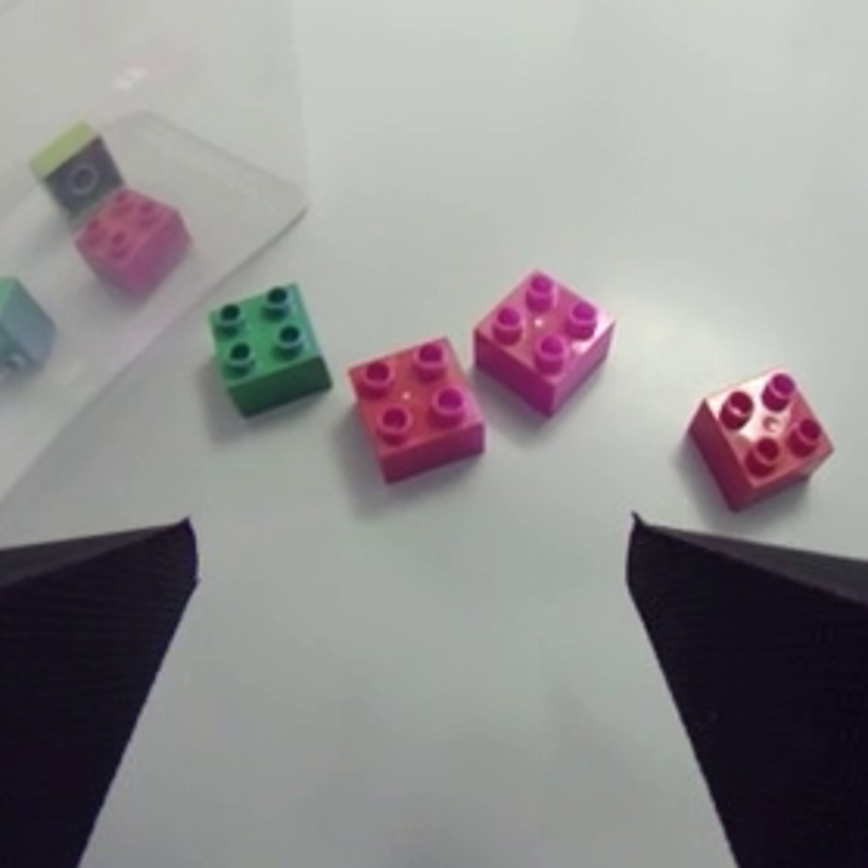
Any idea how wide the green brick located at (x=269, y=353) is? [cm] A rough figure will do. 3 cm
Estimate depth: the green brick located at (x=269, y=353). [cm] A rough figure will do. 21 cm
